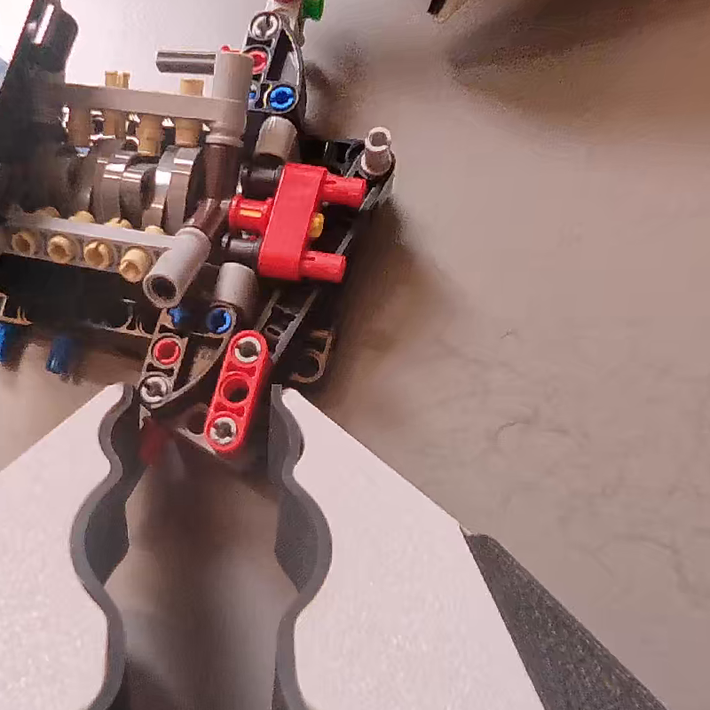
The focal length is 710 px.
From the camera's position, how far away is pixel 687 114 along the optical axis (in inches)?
7.25

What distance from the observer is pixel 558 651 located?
0.081m

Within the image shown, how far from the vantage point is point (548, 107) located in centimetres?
18.5

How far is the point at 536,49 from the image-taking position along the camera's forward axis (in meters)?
0.191

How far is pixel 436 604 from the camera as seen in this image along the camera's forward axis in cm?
8.4

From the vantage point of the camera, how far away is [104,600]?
3.15 inches
